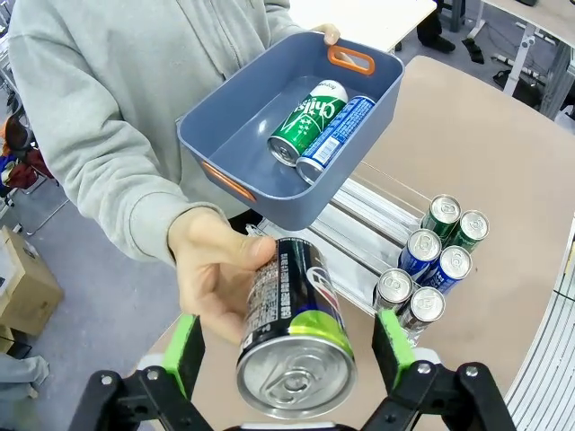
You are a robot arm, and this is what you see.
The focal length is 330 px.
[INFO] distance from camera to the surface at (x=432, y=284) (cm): 47.9
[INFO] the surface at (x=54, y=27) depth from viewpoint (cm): 28.7
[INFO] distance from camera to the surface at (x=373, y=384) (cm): 49.0
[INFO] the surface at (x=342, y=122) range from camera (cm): 38.6
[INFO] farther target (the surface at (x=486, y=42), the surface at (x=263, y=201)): surface at (x=486, y=42)
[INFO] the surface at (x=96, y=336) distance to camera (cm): 149.9
